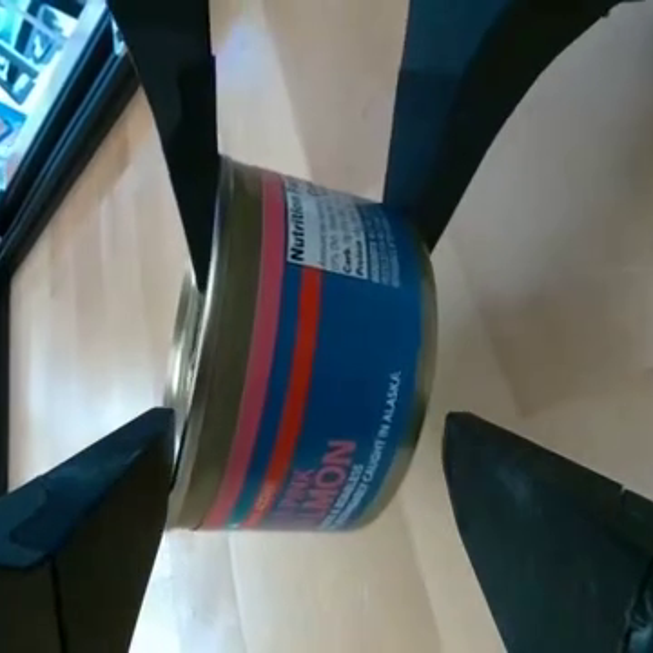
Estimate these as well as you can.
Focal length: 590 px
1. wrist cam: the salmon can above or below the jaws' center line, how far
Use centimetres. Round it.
2 up
